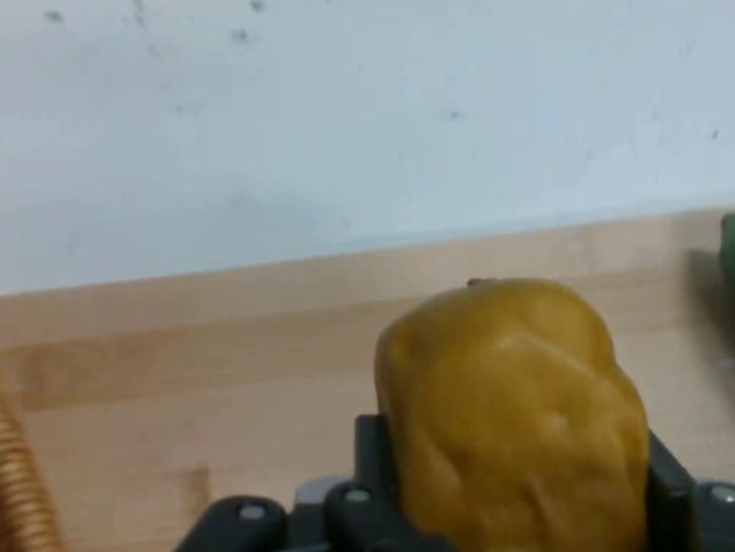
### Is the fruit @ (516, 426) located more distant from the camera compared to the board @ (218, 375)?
no

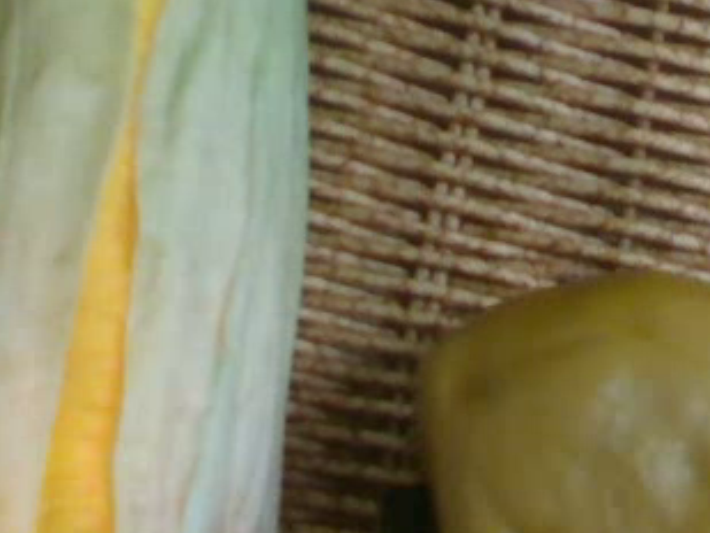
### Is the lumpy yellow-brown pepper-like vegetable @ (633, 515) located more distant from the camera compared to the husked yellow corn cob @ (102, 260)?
no

